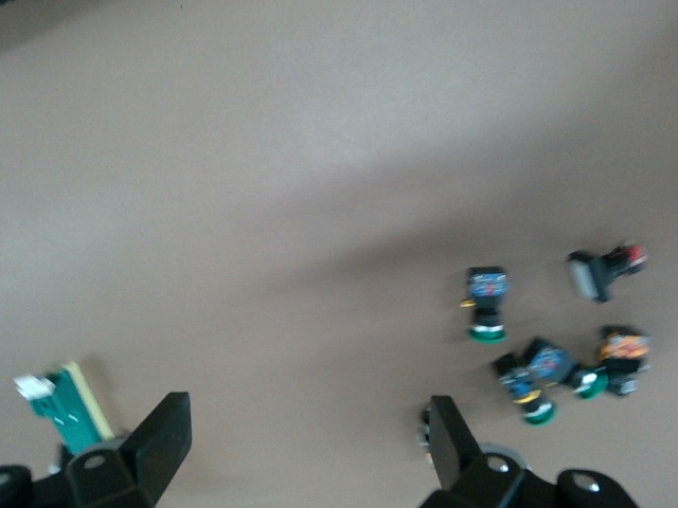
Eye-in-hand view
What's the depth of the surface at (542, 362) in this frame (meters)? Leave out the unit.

0.439

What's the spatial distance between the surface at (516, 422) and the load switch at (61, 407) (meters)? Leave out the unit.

0.564

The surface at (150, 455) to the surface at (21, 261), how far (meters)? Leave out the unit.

0.523

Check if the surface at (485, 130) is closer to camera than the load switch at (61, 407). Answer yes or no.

Yes.

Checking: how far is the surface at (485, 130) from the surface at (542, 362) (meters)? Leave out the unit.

0.254

